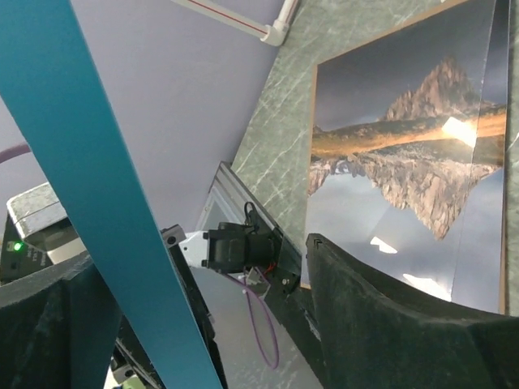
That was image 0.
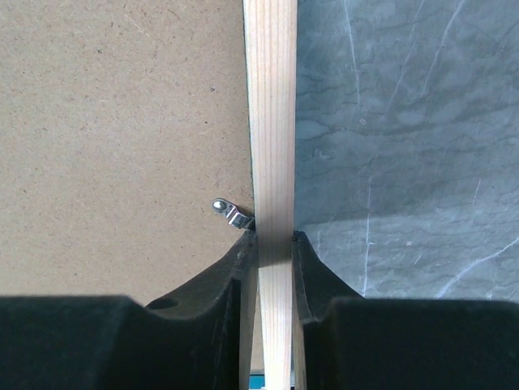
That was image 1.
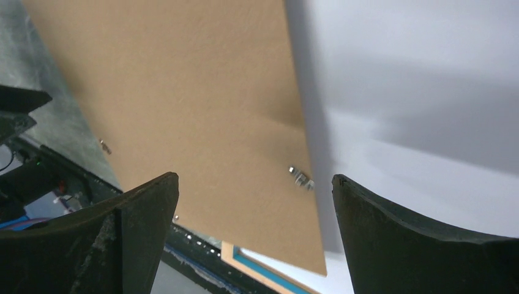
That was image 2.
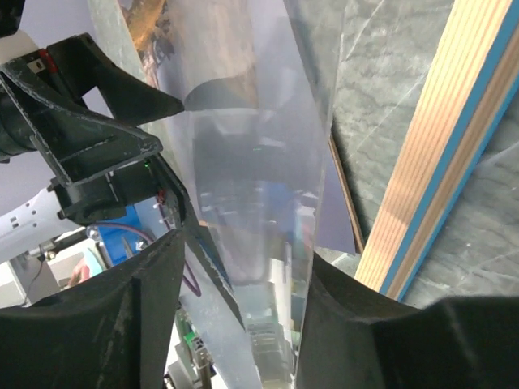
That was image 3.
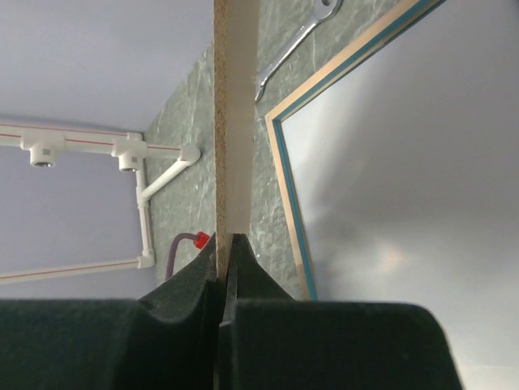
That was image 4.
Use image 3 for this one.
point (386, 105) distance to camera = 15.9cm
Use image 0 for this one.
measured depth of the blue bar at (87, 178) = 8.5cm
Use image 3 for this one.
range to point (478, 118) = 12.0cm
